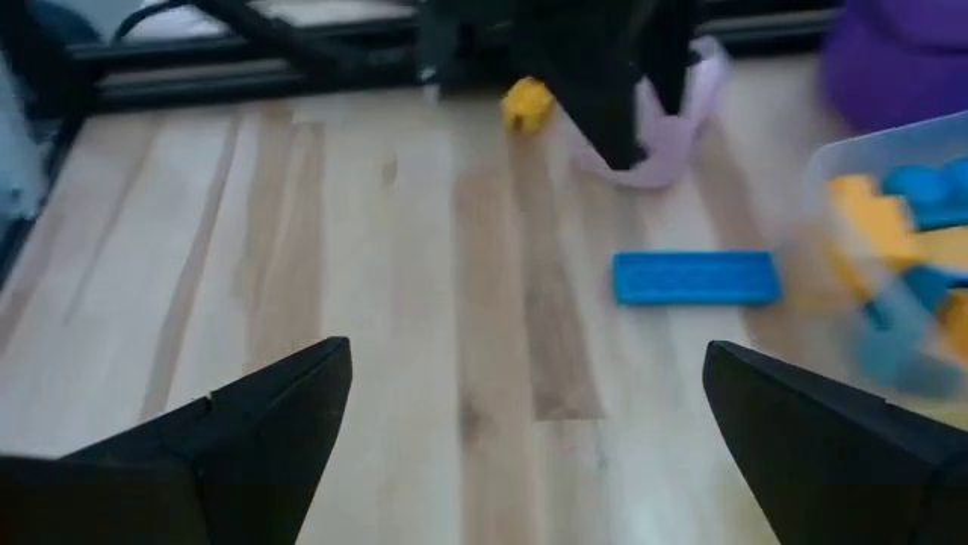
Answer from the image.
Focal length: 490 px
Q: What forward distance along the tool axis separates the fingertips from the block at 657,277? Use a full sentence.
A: Along the gripper's pointing direction, the block at 657,277 lies ahead of the fingertips by 191 mm.
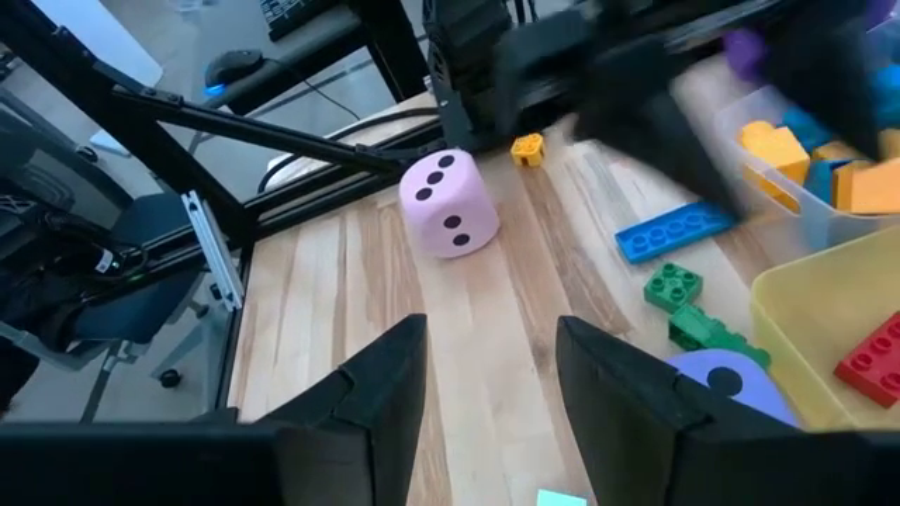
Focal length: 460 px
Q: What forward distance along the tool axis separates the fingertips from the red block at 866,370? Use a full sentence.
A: Along the gripper's pointing direction, the red block at 866,370 lies ahead of the fingertips by 140 mm.
